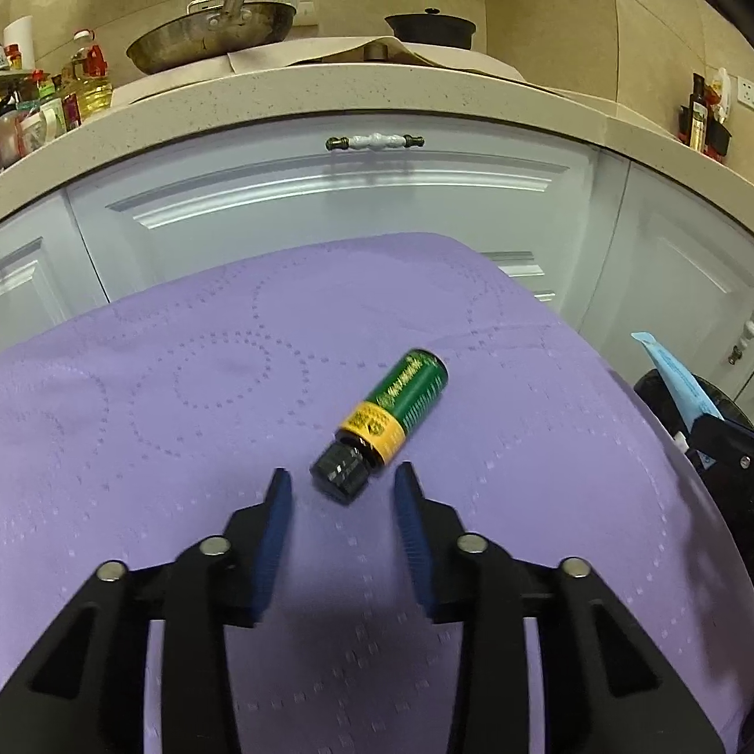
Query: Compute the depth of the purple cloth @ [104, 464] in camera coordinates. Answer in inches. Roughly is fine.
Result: 6 in from the camera.
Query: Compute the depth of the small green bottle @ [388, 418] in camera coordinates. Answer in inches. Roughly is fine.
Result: 5 in from the camera.
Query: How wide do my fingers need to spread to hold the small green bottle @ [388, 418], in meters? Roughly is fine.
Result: roughly 0.02 m
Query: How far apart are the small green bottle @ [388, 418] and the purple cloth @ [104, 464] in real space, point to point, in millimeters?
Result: About 143 mm, straight-line.
